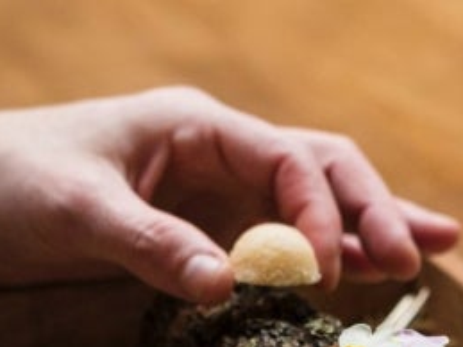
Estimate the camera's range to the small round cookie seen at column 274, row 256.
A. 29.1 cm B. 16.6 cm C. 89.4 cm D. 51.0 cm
C.
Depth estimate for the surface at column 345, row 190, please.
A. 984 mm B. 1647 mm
A.
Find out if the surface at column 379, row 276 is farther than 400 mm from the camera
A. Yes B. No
A.
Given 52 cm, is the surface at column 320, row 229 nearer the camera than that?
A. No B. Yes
A.
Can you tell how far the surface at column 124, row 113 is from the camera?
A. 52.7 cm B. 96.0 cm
B.
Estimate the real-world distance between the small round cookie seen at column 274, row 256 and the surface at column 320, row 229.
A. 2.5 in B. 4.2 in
A.
